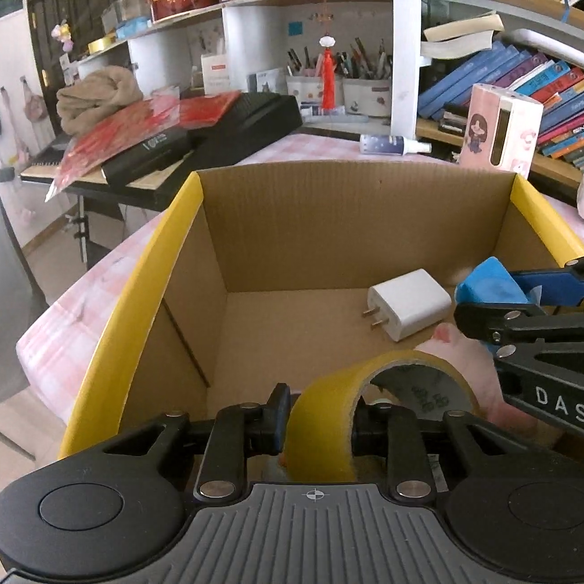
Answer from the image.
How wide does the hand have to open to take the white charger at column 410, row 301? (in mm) 57 mm
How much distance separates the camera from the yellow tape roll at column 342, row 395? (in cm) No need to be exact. 10 cm
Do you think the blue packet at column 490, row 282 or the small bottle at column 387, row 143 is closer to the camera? the blue packet
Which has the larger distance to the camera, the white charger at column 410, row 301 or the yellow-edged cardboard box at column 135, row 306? the white charger
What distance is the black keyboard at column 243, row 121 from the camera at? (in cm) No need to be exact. 51 cm
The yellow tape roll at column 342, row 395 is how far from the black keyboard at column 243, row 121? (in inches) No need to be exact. 22 in
